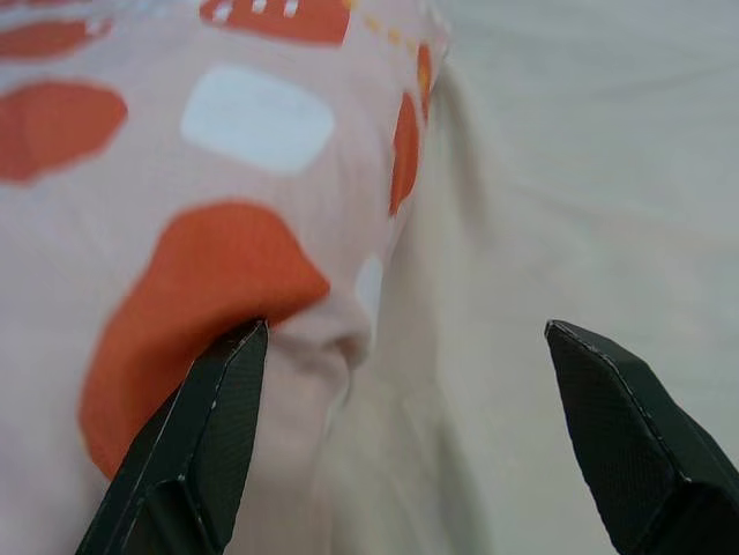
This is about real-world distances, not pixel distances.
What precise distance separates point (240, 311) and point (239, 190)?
0.107ft

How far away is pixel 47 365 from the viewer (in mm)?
95

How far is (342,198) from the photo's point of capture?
0.140 meters

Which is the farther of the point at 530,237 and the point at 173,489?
the point at 530,237

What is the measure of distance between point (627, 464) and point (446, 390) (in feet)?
0.403

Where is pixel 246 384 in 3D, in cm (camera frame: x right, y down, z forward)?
(-2.4, 2.2, 9.0)

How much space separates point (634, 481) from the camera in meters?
0.076

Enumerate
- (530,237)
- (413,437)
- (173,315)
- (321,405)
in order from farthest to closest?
(530,237), (413,437), (321,405), (173,315)

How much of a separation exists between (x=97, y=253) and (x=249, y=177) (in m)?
0.039

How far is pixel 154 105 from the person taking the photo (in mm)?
128

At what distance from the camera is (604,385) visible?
3.38 inches

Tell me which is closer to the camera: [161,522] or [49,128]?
[161,522]

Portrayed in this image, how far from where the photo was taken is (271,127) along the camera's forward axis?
0.434ft

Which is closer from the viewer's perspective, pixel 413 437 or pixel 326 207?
pixel 326 207

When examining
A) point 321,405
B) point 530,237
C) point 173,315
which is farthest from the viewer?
point 530,237

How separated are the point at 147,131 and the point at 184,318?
58 millimetres

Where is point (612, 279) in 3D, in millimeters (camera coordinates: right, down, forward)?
(121, 5, 232)

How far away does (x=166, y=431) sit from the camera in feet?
0.234

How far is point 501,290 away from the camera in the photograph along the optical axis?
0.774 feet

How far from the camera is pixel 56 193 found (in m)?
0.111

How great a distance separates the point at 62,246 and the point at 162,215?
2.2 cm

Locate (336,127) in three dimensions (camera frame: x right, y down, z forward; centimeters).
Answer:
(-1.0, -4.4, 14.5)

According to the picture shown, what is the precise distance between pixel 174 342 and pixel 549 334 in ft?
0.274
